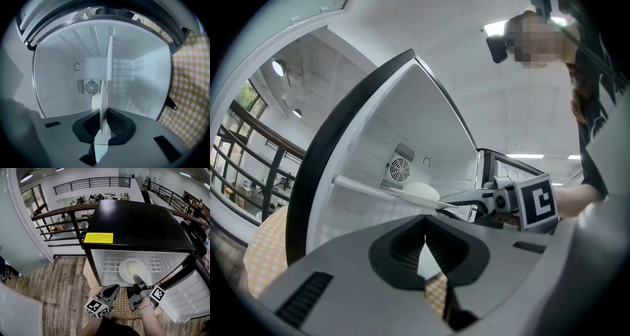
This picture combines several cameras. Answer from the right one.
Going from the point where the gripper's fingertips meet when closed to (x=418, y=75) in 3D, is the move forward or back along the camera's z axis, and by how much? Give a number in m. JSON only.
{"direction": "forward", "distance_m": 0.045}

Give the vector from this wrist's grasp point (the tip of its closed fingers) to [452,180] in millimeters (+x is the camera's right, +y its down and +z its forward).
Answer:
(118, 0, 275)

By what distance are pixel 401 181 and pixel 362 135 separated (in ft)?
0.67

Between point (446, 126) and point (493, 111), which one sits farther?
point (493, 111)

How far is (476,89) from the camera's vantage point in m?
1.88

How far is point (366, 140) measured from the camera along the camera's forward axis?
0.27 m

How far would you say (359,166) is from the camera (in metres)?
0.26

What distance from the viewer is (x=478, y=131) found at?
9.842ft

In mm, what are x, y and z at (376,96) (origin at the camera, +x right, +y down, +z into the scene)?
(-51, -83, 95)

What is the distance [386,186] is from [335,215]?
0.581ft

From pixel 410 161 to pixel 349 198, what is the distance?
0.25 meters

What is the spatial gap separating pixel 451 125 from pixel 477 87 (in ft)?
8.90

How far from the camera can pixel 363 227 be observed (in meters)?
0.26

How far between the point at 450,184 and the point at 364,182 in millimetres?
308

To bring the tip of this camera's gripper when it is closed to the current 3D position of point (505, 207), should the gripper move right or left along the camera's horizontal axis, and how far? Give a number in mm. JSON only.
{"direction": "right", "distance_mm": 98}

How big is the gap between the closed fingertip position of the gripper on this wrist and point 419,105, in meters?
0.24

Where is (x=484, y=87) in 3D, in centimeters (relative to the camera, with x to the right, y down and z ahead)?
(152.6, -192.1, 174.6)

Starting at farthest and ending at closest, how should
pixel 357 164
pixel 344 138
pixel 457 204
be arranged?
pixel 357 164
pixel 457 204
pixel 344 138

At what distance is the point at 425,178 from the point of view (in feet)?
1.47

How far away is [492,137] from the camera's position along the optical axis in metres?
2.96

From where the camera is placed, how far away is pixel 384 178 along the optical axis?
311mm

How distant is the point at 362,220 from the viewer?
10.06 inches

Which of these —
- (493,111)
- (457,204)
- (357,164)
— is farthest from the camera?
(493,111)

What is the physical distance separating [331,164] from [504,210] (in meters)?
0.19

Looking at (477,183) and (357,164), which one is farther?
(477,183)

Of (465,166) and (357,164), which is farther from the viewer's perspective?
(465,166)

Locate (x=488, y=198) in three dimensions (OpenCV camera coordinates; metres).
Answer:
(0.118, 0.054, 0.149)
